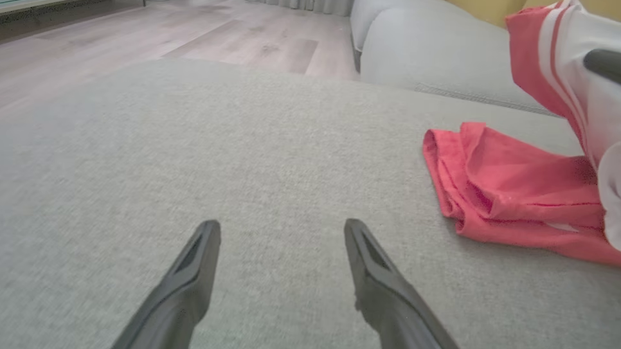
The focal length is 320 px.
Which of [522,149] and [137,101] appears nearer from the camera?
[522,149]

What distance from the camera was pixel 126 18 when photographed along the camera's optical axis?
2111 mm

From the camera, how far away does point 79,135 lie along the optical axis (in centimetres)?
23.7

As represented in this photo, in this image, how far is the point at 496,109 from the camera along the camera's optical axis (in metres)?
0.404

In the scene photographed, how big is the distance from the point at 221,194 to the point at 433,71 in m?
0.591

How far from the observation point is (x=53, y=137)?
232 millimetres

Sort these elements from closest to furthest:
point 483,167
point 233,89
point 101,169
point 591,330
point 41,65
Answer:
point 591,330
point 101,169
point 483,167
point 233,89
point 41,65

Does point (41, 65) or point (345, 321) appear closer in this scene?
point (345, 321)

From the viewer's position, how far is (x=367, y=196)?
0.704 feet

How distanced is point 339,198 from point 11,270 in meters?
0.187

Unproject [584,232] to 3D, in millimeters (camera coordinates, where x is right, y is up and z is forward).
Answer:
(162, -35, 194)

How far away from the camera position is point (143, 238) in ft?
0.535

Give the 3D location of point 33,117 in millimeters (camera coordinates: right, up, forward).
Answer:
(-248, 53, 261)

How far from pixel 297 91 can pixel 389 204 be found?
0.647 ft

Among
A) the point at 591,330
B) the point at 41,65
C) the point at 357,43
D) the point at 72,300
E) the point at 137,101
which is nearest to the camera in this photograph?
the point at 72,300

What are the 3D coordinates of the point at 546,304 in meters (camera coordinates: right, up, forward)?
(0.124, -0.069, 0.168)

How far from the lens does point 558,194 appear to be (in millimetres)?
207

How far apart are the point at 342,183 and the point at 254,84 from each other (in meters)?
0.200

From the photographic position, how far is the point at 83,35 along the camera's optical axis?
66.53 inches

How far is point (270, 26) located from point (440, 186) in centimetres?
253.7

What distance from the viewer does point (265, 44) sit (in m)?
2.038

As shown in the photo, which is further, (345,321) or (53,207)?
(53,207)

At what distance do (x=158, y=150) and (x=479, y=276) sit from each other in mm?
225
